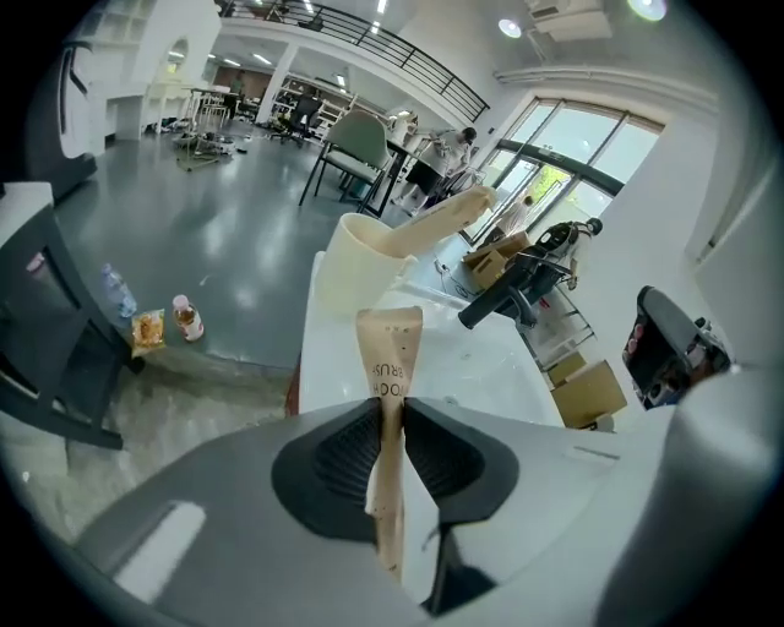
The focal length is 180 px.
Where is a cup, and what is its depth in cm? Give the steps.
Location: (355, 274)
Edge pixels: (331, 241), (383, 292)
Span in pixels = √((383 - 331)² + (292 - 241)²) = 73 px
Actual span ≈ 7.8 cm
Distance = focal length × actual span / span in pixels = 180 × 7.8 / 73 = 19.2 cm
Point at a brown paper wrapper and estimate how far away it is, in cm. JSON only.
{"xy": [390, 382], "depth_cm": 9.7}
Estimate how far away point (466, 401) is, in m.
0.37
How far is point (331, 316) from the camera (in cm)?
20.5
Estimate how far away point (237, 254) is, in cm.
72.7
